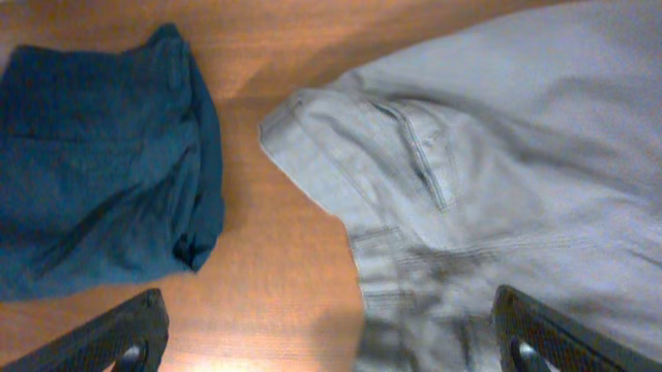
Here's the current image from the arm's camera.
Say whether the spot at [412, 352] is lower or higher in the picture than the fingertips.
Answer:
lower
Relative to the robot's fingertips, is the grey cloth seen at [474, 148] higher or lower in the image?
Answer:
higher
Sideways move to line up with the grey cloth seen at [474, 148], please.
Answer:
right: 0.113 m
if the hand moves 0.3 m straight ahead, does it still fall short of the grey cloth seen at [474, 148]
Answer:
no
